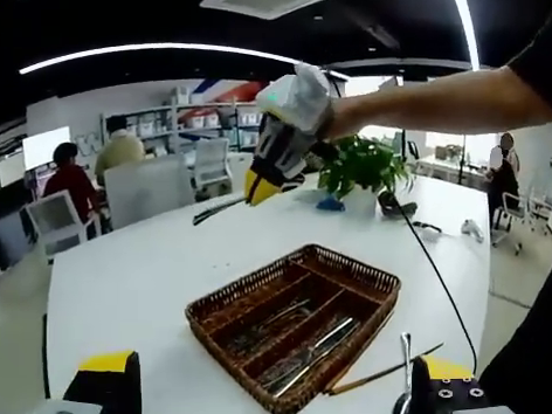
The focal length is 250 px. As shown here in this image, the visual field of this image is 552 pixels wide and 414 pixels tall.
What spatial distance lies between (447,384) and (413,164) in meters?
3.418

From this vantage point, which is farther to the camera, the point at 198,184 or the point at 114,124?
the point at 198,184

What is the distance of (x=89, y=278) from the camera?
0.550 meters

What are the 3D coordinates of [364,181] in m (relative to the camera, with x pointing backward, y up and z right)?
(-0.836, 0.094, 0.311)

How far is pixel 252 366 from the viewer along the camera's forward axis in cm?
28.9

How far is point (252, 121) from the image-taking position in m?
5.583

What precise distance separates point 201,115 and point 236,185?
2.826 m

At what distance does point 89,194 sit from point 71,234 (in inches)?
14.74

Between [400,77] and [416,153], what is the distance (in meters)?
2.787

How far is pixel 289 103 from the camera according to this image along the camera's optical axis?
0.845 ft

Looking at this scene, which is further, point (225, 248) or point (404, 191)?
point (404, 191)

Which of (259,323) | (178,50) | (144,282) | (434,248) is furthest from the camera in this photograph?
(178,50)

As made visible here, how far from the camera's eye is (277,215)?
37.18 inches

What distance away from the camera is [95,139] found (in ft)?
12.996

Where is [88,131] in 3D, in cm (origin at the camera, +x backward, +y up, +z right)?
(-382.3, 169.4, -381.2)

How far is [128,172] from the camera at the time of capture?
1.075m

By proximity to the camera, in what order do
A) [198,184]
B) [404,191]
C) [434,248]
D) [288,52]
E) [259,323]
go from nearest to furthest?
[259,323], [434,248], [404,191], [198,184], [288,52]

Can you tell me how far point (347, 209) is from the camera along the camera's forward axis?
966mm

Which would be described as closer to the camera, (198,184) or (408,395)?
(408,395)

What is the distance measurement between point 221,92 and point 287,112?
5.952 m

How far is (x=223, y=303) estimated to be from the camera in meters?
0.450

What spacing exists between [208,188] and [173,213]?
85.96 inches

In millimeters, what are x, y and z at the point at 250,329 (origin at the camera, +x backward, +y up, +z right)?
(-394, -213, -45)
